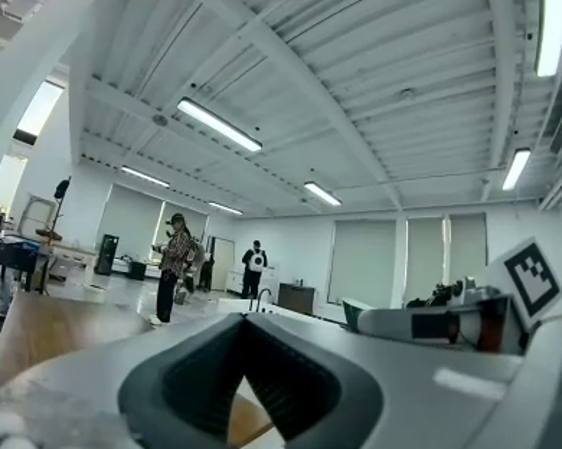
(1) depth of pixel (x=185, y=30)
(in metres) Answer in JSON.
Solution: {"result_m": 1.4}
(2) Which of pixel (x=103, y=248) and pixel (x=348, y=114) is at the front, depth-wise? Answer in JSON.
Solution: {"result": "pixel (x=348, y=114)"}
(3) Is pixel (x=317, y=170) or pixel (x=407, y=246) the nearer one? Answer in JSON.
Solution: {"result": "pixel (x=317, y=170)"}
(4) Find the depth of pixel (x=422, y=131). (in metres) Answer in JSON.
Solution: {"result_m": 2.4}
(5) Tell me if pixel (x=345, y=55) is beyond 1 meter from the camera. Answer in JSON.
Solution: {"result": true}
